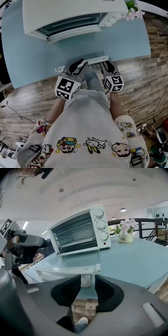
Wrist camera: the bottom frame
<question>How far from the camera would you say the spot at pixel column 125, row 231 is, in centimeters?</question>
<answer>23 cm</answer>
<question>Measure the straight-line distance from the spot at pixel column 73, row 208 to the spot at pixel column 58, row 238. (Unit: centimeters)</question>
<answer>501 cm</answer>
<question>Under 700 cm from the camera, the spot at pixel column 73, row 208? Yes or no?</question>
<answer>yes</answer>
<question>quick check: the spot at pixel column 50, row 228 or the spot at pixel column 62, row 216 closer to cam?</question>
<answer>the spot at pixel column 50, row 228</answer>
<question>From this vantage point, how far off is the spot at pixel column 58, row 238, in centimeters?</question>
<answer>41 cm</answer>
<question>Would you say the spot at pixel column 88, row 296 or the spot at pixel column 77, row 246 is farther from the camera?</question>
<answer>the spot at pixel column 77, row 246</answer>
